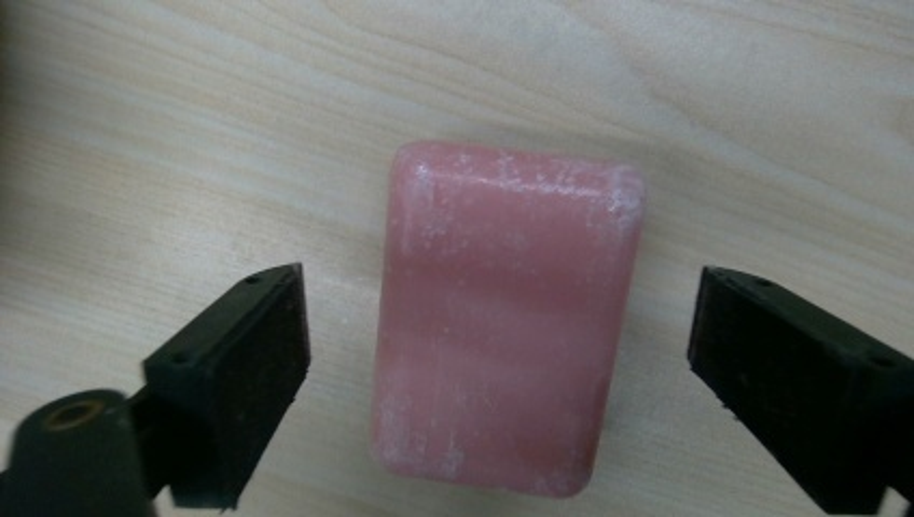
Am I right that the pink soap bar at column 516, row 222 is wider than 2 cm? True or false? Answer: true
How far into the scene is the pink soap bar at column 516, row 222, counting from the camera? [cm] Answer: 9.3 cm
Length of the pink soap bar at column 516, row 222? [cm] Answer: 7.3 cm
